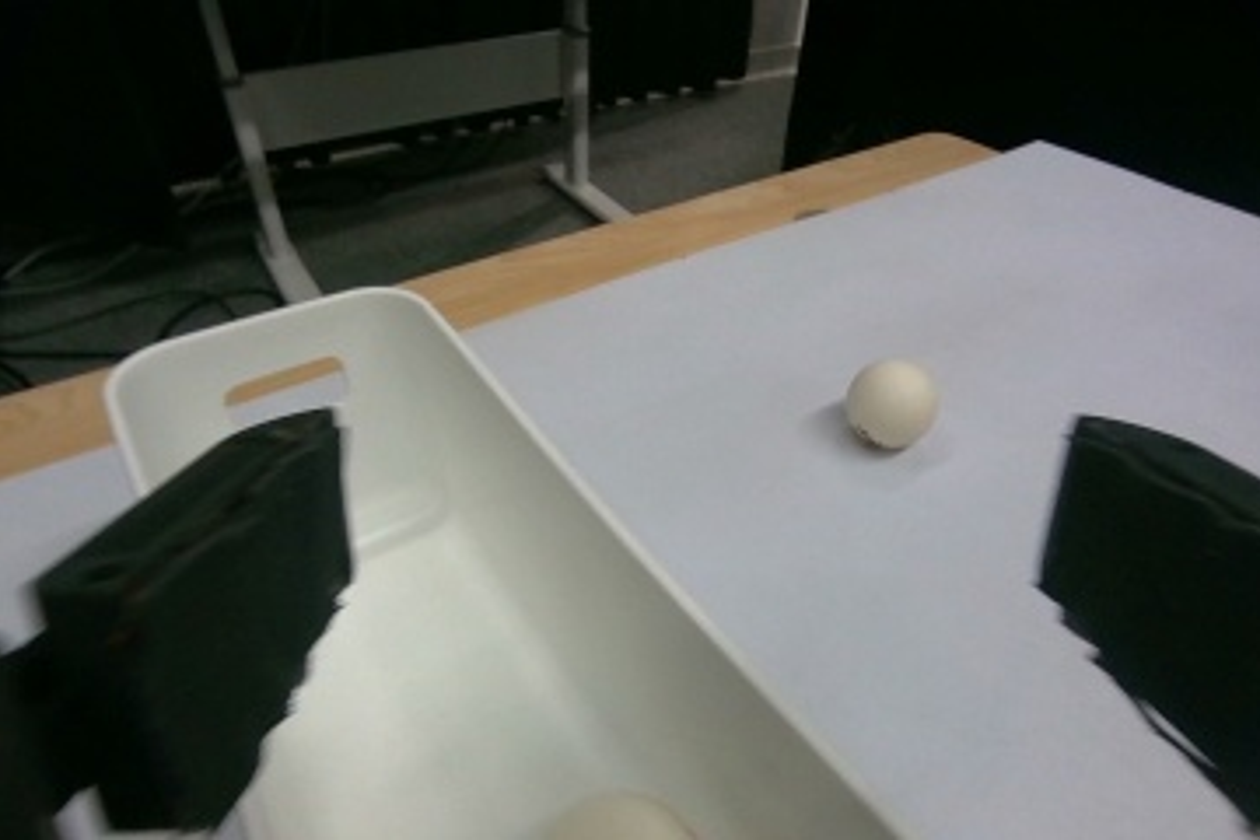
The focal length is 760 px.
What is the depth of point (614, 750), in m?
0.23
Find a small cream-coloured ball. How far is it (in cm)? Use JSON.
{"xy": [890, 404], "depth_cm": 32.9}
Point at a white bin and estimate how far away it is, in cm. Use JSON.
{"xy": [526, 684], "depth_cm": 25.3}
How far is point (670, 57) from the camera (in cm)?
254.5
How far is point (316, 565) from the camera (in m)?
0.08
